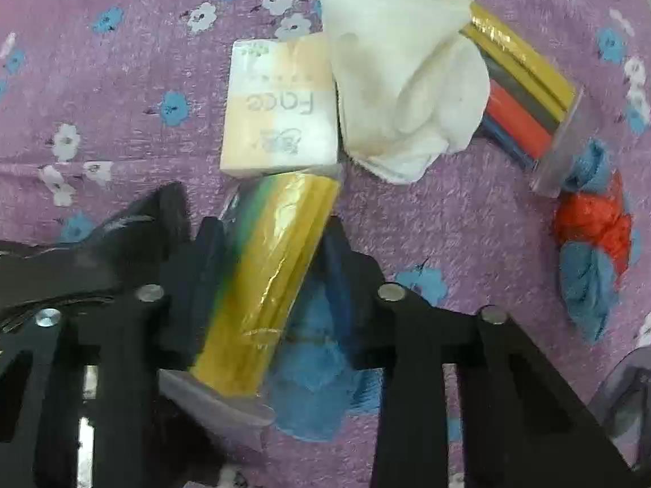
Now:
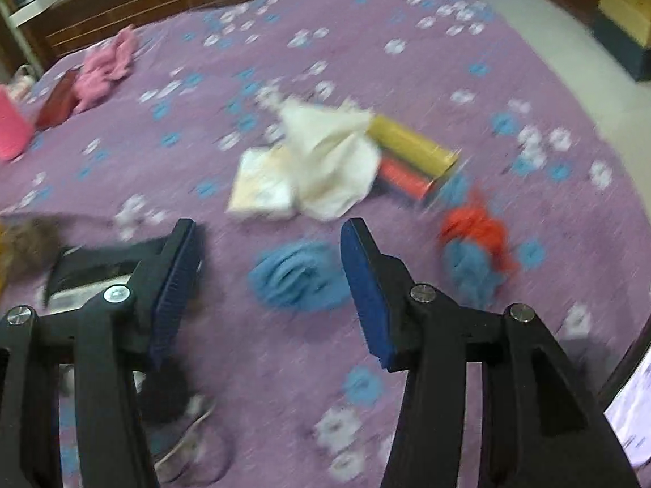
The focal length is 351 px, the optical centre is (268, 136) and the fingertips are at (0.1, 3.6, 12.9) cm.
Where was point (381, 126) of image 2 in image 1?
[479, 21]
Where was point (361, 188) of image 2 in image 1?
[460, 132]
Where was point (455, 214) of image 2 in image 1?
[586, 195]
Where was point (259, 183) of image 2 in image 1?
[273, 114]
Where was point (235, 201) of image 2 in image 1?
[235, 147]
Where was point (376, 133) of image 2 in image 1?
[475, 33]
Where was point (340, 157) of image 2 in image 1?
[435, 82]
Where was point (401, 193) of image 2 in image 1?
[508, 143]
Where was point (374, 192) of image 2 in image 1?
[473, 138]
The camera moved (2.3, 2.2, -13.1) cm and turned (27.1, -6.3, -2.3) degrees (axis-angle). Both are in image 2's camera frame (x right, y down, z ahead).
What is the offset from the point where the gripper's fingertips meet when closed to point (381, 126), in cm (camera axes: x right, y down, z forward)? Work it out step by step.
Match in image 1: (479, 21)
Lens distortion: too large to triangulate
Estimated depth: about 27.1 cm
Right of the camera: about 9.0 cm
Down from the camera: about -0.8 cm
From the fingertips = (right, down, depth) - fingertips = (9.0, -0.8, 27.1) - (0.1, 3.6, 12.9) = (8.9, -4.4, 14.2) cm
Is that point where the fingertips would close? no
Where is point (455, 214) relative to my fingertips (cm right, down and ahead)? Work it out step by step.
Match in image 1: (586, 195)
Lens distortion: too large to triangulate
Estimated depth: about 18.6 cm
Right of the camera: about 11.3 cm
Down from the camera: about 4.7 cm
From the fingertips = (right, down, depth) - fingertips = (11.3, 4.7, 18.6) - (0.1, 3.6, 12.9) = (11.2, 1.1, 5.7) cm
Is that point where the fingertips would close? no
